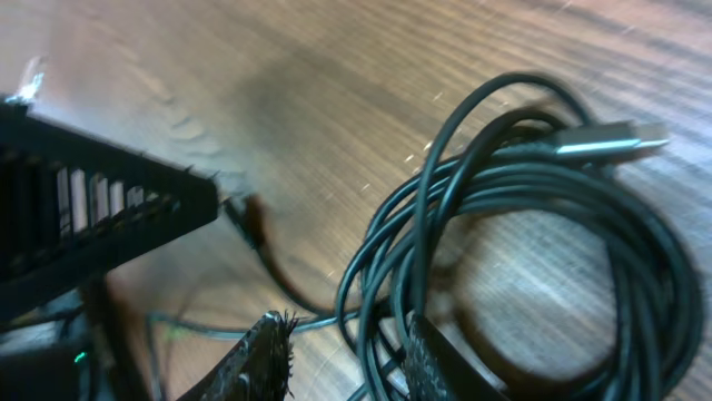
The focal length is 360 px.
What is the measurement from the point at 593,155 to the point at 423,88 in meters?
0.082

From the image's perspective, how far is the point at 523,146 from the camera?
119 mm

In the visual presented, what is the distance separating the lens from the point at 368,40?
0.634ft

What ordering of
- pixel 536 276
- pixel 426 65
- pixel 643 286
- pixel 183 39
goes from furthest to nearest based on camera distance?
pixel 183 39 → pixel 426 65 → pixel 536 276 → pixel 643 286

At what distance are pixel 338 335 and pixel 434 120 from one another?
0.117 m

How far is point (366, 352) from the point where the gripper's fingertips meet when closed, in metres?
0.058

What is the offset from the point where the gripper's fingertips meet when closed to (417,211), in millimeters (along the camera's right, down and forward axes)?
(21, -31, 24)

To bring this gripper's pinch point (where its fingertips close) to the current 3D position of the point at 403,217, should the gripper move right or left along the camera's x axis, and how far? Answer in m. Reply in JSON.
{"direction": "right", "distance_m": 0.019}

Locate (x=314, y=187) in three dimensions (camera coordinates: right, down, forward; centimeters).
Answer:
(-2.2, -0.6, 20.6)

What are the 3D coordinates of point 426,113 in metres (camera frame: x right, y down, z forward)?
(0.034, -0.040, 0.169)

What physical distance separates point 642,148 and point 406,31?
11.4cm

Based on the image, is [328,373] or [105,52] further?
[105,52]

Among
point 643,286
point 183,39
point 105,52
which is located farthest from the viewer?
point 105,52

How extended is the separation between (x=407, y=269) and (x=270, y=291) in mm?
116

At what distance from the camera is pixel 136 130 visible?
359mm

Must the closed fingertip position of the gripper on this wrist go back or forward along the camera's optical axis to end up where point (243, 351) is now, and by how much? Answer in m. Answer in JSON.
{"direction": "back", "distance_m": 0.024}

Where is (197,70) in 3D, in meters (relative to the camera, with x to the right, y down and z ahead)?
(-0.129, -0.106, 0.298)

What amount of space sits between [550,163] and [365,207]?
0.090 metres

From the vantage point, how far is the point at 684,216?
11.2cm

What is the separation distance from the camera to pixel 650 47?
0.398 feet

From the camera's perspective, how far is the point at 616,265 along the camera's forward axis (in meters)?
0.115

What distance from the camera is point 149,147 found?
33.8cm

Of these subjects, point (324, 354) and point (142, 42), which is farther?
point (142, 42)

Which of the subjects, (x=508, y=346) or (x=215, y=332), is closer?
(x=508, y=346)

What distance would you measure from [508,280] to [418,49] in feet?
0.371

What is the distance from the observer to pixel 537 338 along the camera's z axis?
133 mm

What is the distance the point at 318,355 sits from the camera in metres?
0.193
